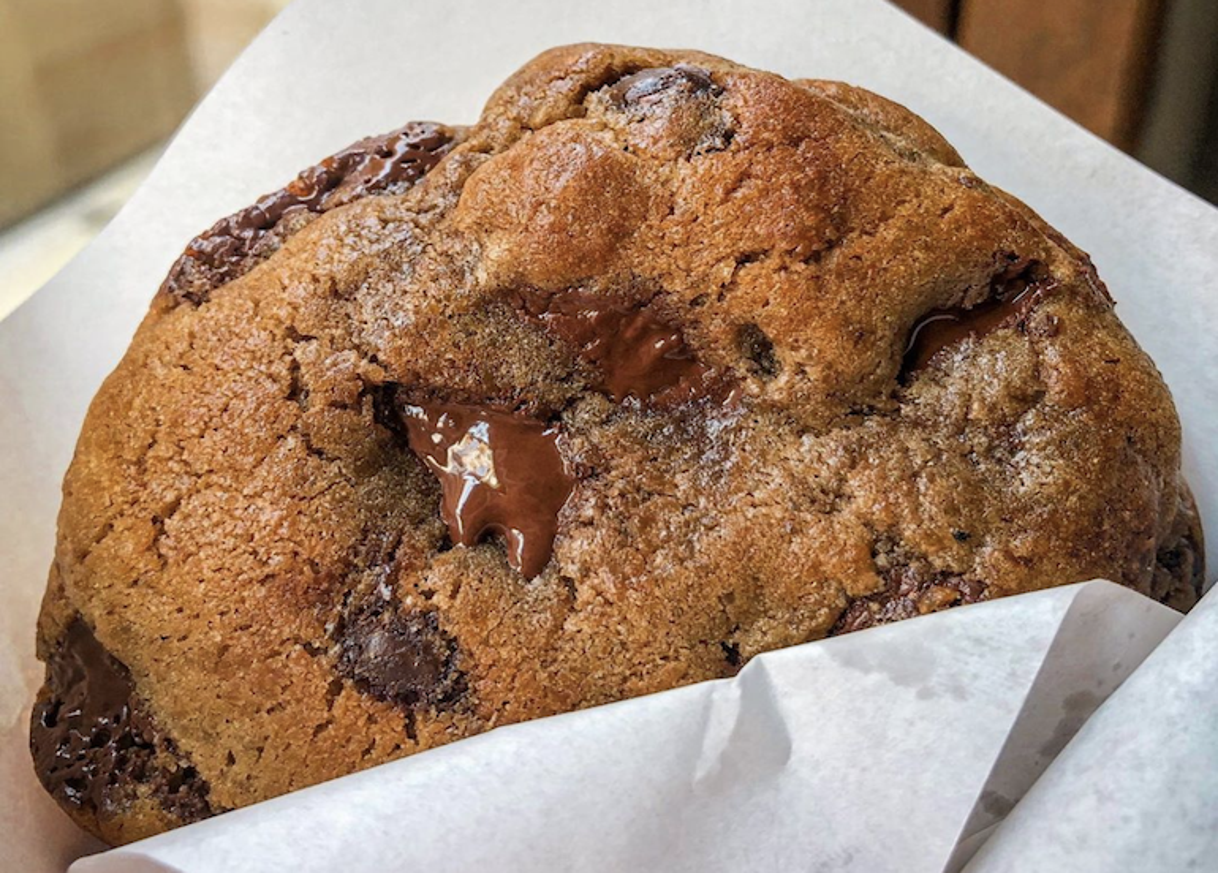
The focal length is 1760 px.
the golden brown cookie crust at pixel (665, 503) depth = 15.3 cm
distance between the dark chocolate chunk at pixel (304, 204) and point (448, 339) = 2.6 cm
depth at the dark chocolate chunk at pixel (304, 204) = 17.1 cm
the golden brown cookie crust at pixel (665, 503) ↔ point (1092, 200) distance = 7.1 cm
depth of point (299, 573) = 15.5 cm
